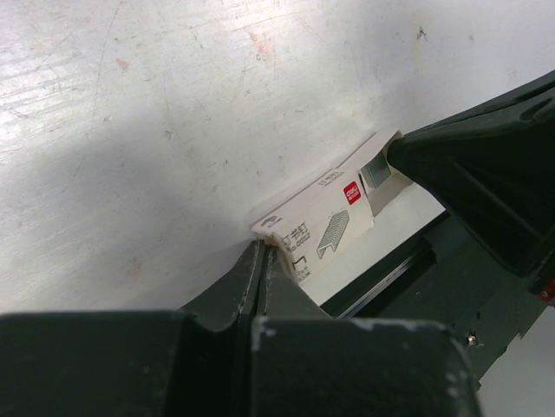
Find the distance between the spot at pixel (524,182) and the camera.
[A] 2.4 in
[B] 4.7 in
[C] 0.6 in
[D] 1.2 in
[B]

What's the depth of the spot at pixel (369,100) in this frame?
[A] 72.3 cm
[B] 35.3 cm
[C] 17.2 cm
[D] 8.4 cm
[C]

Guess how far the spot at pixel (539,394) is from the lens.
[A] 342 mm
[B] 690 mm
[A]

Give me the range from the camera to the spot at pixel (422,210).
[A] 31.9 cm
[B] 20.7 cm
[B]

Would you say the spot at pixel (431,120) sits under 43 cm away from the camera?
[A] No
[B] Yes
[B]

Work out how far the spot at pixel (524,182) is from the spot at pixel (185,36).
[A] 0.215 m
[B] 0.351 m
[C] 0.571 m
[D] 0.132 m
[D]

